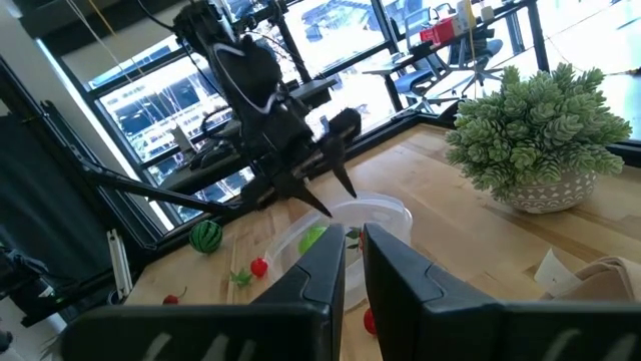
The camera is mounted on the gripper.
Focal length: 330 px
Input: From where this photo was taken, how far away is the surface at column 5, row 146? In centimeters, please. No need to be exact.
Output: That's 222 cm.
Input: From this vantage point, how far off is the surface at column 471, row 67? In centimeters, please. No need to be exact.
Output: That's 272 cm.
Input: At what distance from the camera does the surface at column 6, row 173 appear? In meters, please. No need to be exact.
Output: Estimated at 2.22 m.
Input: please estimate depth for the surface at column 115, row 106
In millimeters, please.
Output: About 3186 mm.
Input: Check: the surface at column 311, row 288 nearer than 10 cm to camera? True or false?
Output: True
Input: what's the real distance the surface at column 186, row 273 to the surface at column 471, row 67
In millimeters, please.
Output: Around 2813 mm, point to point.
